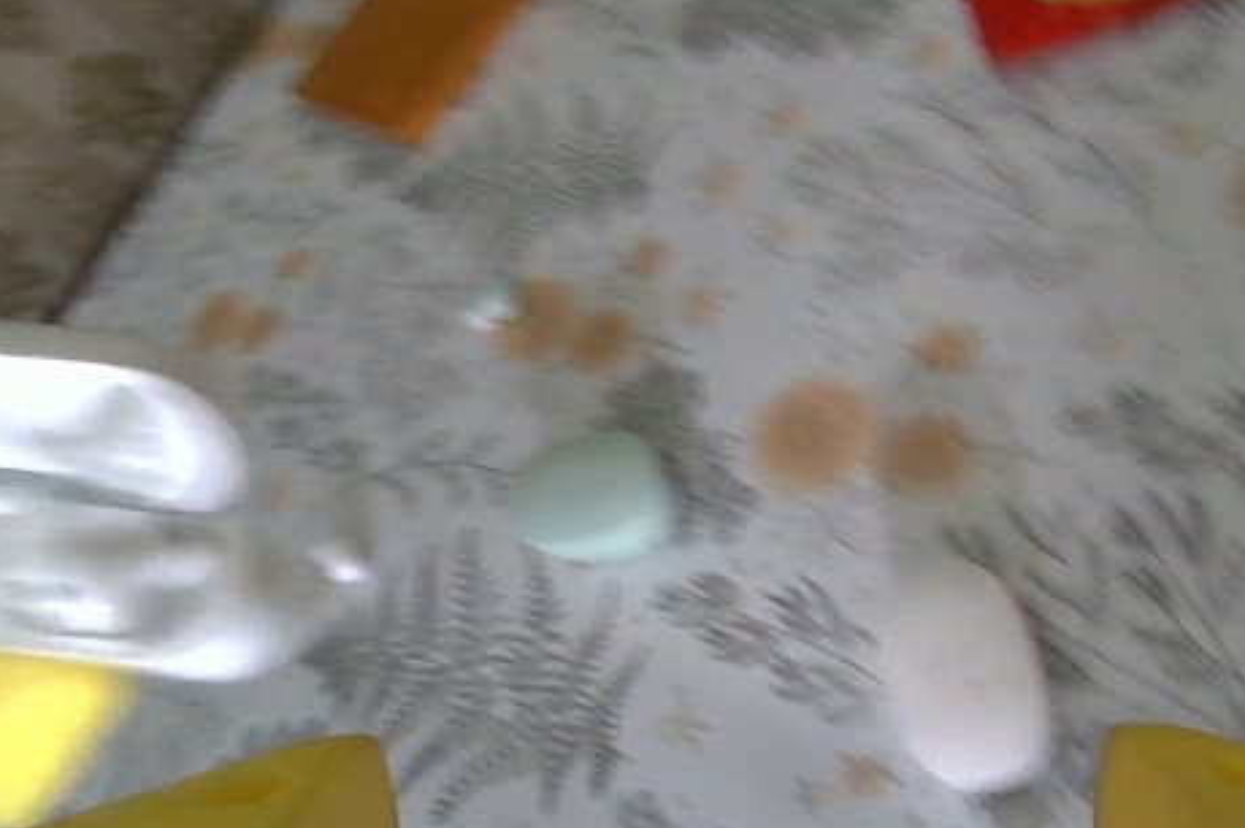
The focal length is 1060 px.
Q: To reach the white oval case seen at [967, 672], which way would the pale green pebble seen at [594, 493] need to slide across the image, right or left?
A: right
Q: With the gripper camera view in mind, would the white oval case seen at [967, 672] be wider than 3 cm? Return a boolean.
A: True
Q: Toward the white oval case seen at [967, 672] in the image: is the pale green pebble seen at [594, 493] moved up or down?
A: down
